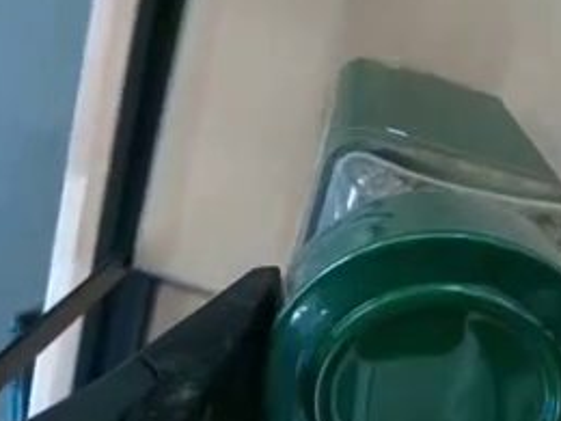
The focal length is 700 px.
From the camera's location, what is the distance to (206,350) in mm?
77

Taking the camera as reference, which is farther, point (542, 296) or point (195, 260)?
point (195, 260)

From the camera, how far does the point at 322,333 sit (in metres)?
0.081

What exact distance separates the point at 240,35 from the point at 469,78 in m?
0.063

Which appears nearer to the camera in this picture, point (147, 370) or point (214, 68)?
point (147, 370)

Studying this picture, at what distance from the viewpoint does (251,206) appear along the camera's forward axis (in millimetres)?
209

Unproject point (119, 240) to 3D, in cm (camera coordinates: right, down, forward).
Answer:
(-5.1, 0.9, 23.4)

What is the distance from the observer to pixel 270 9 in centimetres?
18.7

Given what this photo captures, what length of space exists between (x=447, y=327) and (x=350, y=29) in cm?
12.1

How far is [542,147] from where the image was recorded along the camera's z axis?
0.182 meters

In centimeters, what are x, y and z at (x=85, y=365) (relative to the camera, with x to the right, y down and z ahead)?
(-7.2, 5.8, 27.6)

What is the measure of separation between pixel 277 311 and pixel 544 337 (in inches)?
1.28

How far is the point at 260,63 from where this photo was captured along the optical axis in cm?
19.3

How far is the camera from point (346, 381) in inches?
3.25

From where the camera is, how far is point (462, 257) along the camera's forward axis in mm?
77

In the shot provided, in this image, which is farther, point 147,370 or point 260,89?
point 260,89

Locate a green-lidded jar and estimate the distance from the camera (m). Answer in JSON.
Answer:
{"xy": [445, 361], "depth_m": 0.081}

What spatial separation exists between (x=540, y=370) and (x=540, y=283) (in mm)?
11
